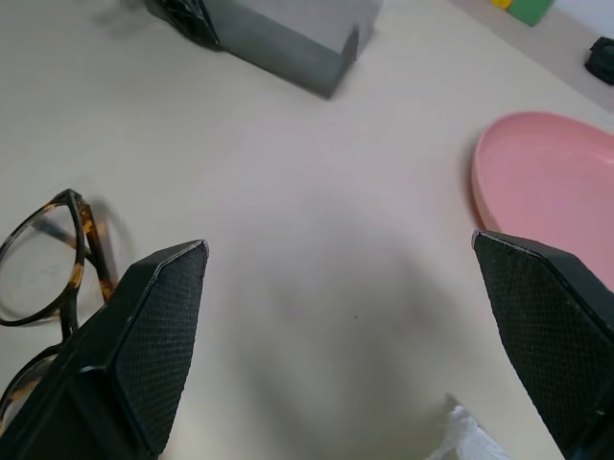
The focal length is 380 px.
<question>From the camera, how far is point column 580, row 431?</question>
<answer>6 cm</answer>
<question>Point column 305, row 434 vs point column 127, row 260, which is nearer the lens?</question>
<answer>point column 305, row 434</answer>
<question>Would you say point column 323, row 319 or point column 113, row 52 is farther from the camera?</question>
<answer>point column 113, row 52</answer>
